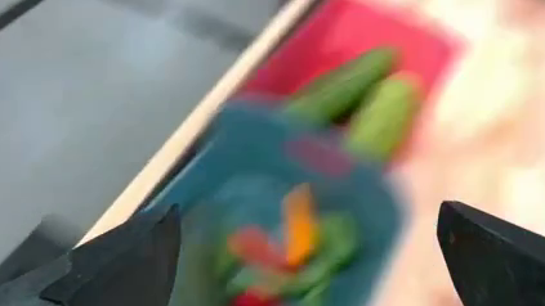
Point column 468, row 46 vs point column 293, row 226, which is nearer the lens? point column 293, row 226
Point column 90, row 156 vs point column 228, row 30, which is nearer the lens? point column 90, row 156
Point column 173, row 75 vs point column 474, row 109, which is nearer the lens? point column 474, row 109
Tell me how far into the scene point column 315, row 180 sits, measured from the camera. 30.9 cm
